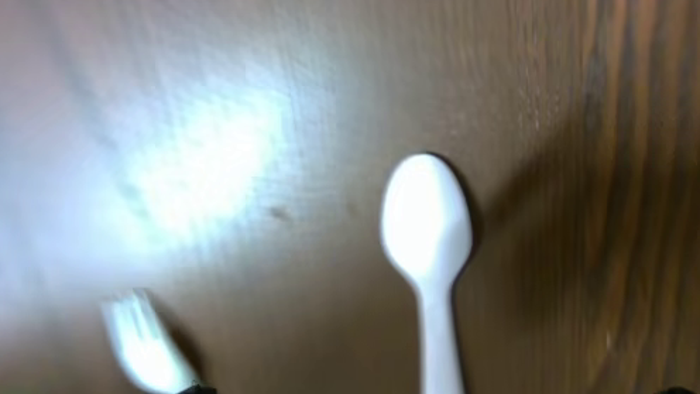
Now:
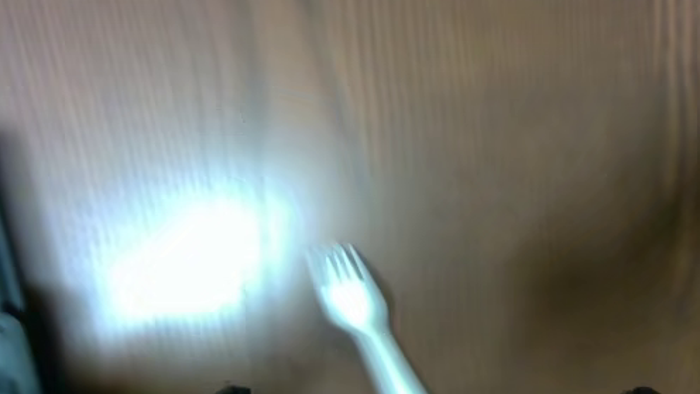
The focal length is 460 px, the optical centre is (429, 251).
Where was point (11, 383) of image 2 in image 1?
out of view
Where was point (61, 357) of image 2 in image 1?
out of view
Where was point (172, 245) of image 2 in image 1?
out of view
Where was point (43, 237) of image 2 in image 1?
out of view
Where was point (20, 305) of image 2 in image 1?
out of view
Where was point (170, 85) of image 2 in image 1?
out of view
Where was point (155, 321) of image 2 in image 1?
out of view
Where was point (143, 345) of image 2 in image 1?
out of view
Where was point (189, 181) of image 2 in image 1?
out of view
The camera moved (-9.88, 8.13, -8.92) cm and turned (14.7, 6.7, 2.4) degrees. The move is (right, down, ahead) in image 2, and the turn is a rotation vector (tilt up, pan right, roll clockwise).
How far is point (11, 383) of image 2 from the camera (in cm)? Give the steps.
Same point in image 1: out of view, so can't triangulate
Depth ~ 25.4 cm
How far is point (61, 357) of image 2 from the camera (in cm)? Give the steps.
Same point in image 1: out of view, so can't triangulate
Depth ~ 27.3 cm
